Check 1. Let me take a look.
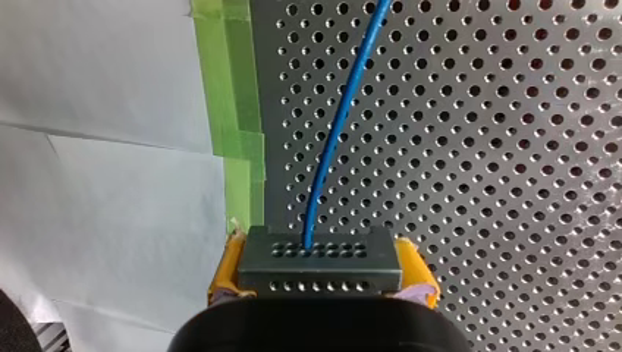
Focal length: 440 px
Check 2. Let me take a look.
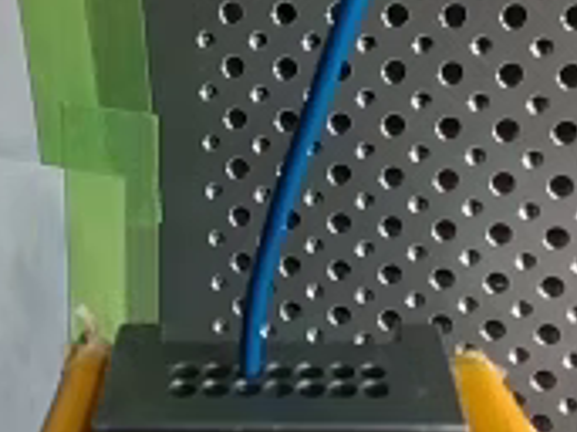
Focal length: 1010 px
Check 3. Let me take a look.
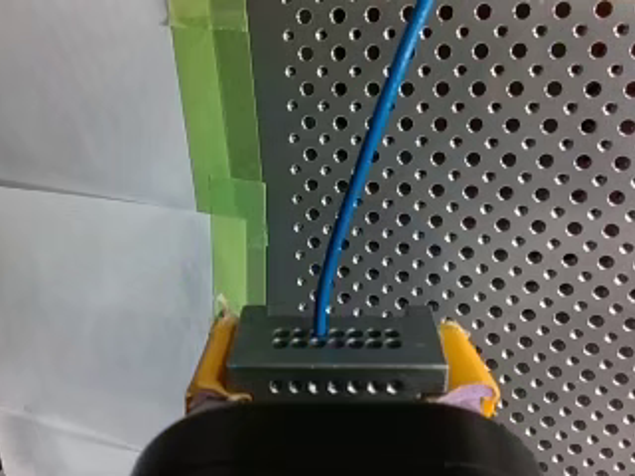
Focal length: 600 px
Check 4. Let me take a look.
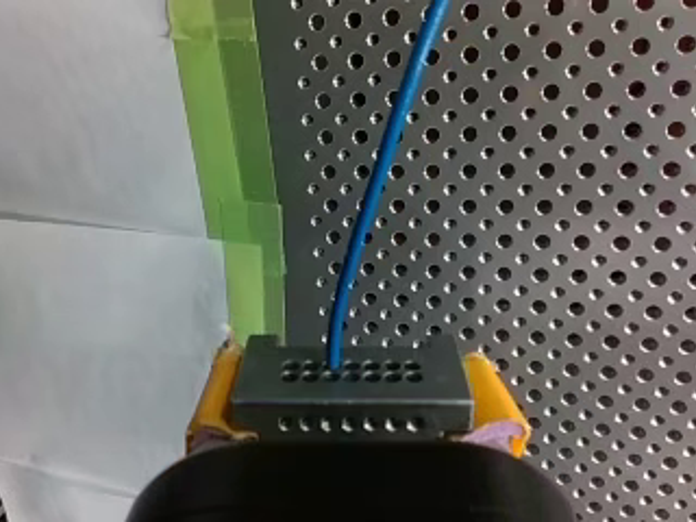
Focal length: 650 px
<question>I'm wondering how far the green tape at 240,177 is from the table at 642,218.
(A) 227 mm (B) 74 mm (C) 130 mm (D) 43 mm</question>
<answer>A</answer>
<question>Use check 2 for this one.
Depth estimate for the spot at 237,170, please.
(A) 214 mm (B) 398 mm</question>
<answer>B</answer>
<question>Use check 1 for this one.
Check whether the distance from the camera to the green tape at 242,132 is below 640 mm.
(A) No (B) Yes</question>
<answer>B</answer>
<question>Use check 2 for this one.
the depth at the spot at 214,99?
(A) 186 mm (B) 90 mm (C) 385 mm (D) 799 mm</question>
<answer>C</answer>
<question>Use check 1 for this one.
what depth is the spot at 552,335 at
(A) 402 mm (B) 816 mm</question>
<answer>A</answer>
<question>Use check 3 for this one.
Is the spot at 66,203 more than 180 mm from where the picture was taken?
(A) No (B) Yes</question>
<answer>B</answer>
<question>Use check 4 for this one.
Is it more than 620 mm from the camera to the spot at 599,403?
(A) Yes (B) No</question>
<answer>B</answer>
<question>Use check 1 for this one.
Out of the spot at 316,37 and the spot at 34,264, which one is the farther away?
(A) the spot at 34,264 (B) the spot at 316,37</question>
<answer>A</answer>
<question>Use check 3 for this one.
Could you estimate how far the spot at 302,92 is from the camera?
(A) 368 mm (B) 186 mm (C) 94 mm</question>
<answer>A</answer>
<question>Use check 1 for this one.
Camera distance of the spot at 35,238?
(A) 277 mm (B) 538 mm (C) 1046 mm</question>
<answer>B</answer>
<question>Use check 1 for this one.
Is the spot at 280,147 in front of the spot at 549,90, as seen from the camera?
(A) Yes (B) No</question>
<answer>B</answer>
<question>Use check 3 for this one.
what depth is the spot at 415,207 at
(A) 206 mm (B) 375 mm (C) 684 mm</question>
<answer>B</answer>
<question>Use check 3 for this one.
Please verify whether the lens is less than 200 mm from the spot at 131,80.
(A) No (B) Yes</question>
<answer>A</answer>
